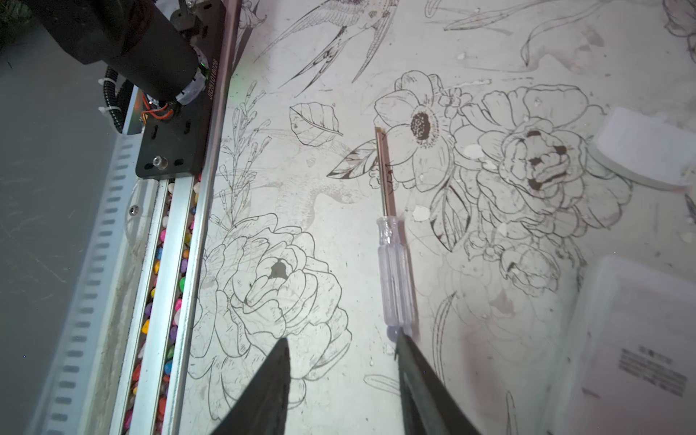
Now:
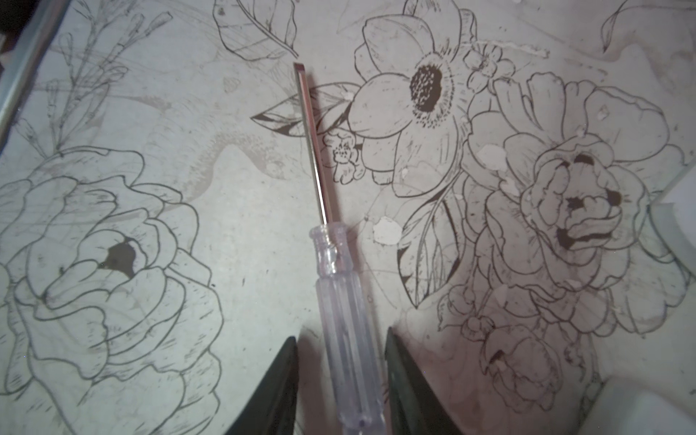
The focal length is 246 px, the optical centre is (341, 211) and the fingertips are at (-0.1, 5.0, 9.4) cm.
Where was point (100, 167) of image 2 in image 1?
[255, 226]
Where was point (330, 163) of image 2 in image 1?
[376, 186]
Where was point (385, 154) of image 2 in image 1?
[407, 171]
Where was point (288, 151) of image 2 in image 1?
[351, 187]
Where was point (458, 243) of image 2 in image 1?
[466, 207]
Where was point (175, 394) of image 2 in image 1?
[326, 335]
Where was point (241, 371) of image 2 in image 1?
[359, 313]
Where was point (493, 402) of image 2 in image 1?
[517, 294]
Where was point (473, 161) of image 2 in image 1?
[461, 158]
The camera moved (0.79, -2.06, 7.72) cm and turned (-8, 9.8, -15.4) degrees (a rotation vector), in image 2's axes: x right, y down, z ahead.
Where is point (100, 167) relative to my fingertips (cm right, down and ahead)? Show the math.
Match in image 1: (255, 226)
Lens distortion: small
Corrected for the turn = (255, 226) rotated by (8, -9.8, 15.4) degrees = (208, 160)
Shift in x = 208 − 100 = 108 px
Pixels from centre = 208 − 341 = -133 px
Depth = (focal length × move right − pixels from centre × move ahead) ÷ shift = (246 × 0.79 − (-133) × 7.72) ÷ 108 = (194.34 − (-1026.76)) ÷ 108 = 1221.1 ÷ 108 = 11.3 cm
Right of the camera = (x − centre x) × depth ÷ focal length = (100 − 341) × 11.3 ÷ 246 = -11.1 cm
Down from the camera = (y − centre y) × depth ÷ focal length = (167 − 211) × 11.3 ÷ 246 = -2.0 cm
From the fingertips = (right, down, depth) − fingertips = (-11.1, -2.0, 11.3) − (-0.1, 5.0, 9.4) = (-11.0, -7.0, 1.9) cm
Would the fingertips close on that exact spot? no
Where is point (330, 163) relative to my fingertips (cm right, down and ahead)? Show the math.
Match in image 1: (376, 186)
Lens distortion: small, but non-square pixels can throw off triangulation
Depth by eye ≈ 11.0 cm
Right of the camera = (x − centre x) × depth ÷ focal length = (330 − 341) × 11.0 ÷ 246 = -0.5 cm
Down from the camera = (y − centre y) × depth ÷ focal length = (163 − 211) × 11.0 ÷ 246 = -2.1 cm
From the fingertips = (right, down, depth) − fingertips = (-0.5, -2.1, 11.0) − (-0.1, 5.0, 9.4) = (-0.4, -7.1, 1.6) cm
Would the fingertips close on that exact spot? no
